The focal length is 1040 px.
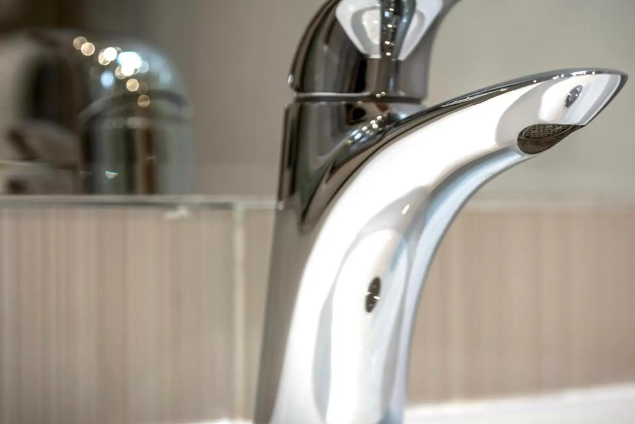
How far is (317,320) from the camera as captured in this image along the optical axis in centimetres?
38

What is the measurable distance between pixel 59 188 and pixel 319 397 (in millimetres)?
145

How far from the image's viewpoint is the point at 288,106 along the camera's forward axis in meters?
0.40

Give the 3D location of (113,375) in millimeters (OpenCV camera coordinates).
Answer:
(-88, 70, 455)

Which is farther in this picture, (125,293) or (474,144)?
(125,293)

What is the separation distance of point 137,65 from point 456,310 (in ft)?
0.67

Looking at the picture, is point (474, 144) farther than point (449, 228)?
No

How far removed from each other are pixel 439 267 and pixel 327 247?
0.53 ft

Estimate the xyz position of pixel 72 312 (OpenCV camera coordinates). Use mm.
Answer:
(-103, 42, 445)

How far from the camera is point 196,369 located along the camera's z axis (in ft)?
1.55

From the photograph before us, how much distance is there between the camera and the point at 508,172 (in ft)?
1.83

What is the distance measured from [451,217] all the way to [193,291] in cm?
14

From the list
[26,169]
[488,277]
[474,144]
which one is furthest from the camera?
[488,277]

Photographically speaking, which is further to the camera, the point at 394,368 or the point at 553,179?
the point at 553,179

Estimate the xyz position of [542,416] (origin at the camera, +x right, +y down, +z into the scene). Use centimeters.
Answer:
(11, 10, 51)

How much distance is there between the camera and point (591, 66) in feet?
1.95

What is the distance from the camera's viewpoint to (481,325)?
0.54 metres

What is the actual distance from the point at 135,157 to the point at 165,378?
0.32ft

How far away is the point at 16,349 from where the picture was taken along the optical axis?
44 cm

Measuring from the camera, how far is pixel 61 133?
1.45 feet

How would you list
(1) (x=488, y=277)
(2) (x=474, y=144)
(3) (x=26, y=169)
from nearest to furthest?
1. (2) (x=474, y=144)
2. (3) (x=26, y=169)
3. (1) (x=488, y=277)

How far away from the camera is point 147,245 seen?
1.51ft

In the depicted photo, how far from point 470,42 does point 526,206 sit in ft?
0.31
